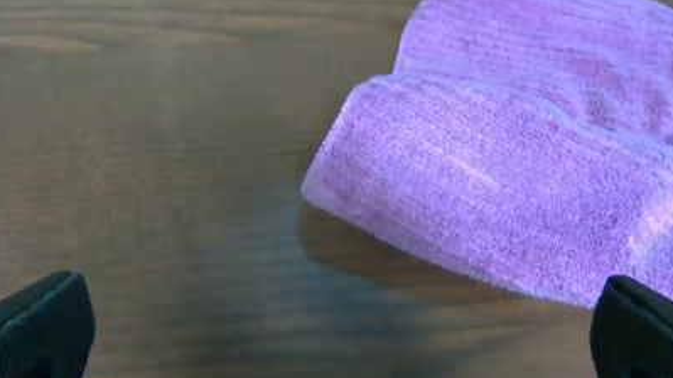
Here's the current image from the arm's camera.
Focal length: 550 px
Prompt: how far sideways is the cloth at (560, 157) from the tool tip
(in centimeters) Roughly is fine.
Response: 9 cm right

Prompt: Compute the depth of the cloth at (560, 157) in camera coordinates. (in centimeters) Roughly is fine.
Response: 23 cm

